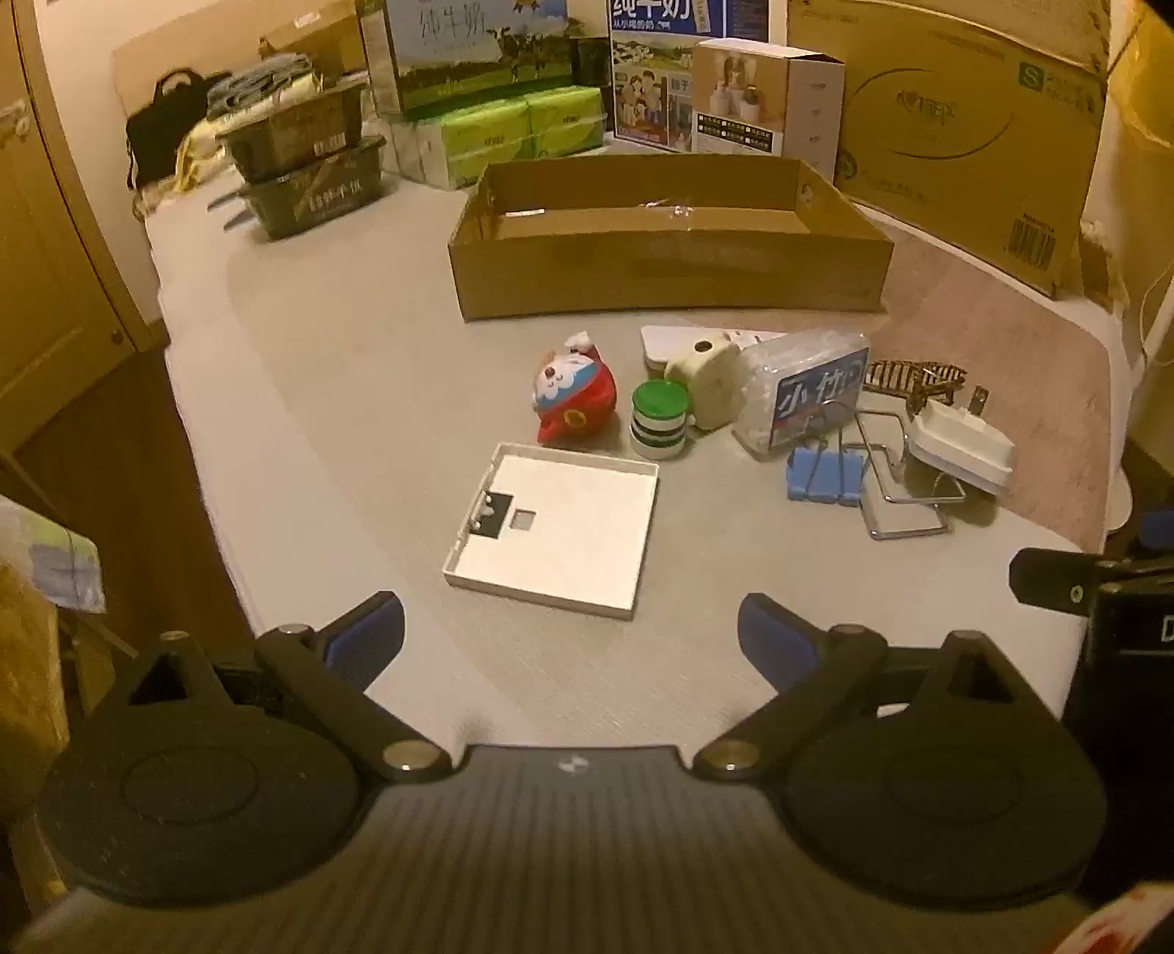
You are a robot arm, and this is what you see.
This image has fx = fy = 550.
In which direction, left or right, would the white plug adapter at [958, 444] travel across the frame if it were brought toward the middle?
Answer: left
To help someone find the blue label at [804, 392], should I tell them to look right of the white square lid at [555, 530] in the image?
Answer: yes
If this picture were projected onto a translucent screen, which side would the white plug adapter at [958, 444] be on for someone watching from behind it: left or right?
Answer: left
